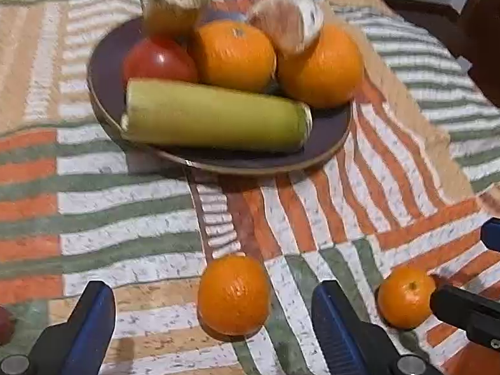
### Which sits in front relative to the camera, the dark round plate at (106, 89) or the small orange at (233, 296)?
Between the dark round plate at (106, 89) and the small orange at (233, 296), the one closer to the camera is the small orange.

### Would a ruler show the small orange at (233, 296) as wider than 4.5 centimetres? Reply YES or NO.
NO

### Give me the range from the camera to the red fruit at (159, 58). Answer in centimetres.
The estimated depth of the red fruit at (159, 58) from the camera is 22 centimetres.

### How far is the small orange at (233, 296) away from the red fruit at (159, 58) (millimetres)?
The red fruit at (159, 58) lies at a distance from the small orange at (233, 296) of about 143 millimetres.

